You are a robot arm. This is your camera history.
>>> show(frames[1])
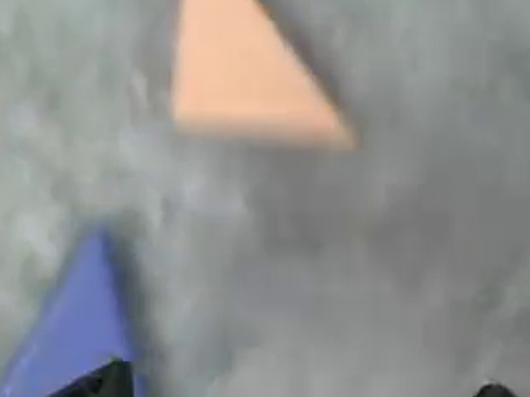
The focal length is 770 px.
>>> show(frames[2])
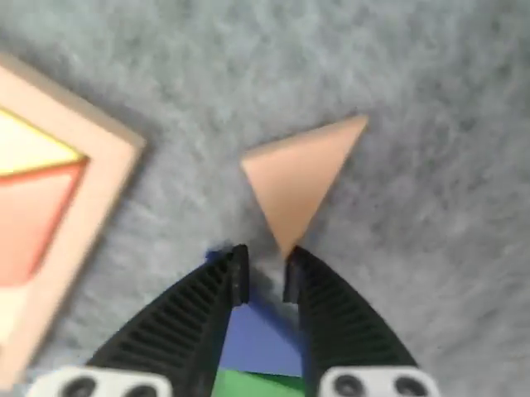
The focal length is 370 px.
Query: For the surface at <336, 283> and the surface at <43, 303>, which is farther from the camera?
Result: Probably the surface at <43, 303>.
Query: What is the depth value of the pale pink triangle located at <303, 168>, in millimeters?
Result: The camera is 101 millimetres from the pale pink triangle located at <303, 168>.
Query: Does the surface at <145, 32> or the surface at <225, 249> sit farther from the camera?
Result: The farther one is the surface at <225, 249>.
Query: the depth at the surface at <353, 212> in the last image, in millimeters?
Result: 115 millimetres from the camera.
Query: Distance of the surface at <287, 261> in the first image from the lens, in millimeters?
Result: Estimated at 161 millimetres.
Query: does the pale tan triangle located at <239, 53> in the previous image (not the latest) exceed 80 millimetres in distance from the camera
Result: yes
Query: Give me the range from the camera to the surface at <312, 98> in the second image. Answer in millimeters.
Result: About 100 millimetres.
